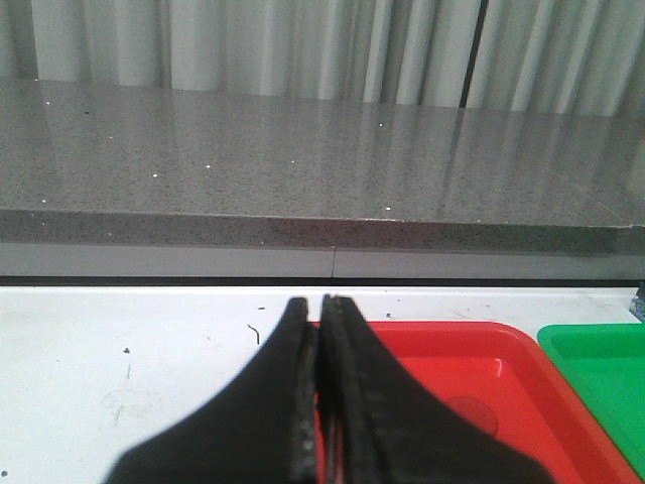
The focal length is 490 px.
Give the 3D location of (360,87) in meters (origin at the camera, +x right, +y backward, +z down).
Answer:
(0.090, -1.206, -0.323)

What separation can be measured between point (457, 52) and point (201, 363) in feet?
3.272

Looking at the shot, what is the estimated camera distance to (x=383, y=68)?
1.188 m

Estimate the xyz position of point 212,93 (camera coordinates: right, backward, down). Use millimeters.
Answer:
(-256, -1142, -291)

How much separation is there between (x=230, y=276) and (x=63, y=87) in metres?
0.716

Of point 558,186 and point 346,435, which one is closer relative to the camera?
point 346,435

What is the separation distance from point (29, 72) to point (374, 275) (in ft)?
3.114

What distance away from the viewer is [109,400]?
1.414ft

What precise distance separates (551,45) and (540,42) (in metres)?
0.057

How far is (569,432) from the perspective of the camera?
0.416 m

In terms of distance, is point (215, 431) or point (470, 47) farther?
point (470, 47)

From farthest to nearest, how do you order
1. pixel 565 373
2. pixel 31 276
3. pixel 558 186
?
pixel 558 186, pixel 31 276, pixel 565 373

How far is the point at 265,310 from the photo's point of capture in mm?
568

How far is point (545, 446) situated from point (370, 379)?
16.53 inches

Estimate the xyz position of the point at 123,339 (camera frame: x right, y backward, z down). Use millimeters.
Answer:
(-203, -504, 121)

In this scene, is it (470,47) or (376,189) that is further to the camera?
(470,47)

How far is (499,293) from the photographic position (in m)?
0.647

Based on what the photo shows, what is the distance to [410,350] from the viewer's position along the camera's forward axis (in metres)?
0.508

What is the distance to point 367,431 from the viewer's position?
68 millimetres

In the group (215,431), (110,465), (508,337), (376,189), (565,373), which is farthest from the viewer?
(376,189)

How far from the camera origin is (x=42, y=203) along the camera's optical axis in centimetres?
55.1

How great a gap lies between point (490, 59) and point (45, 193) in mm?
1038

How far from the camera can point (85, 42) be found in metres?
1.089
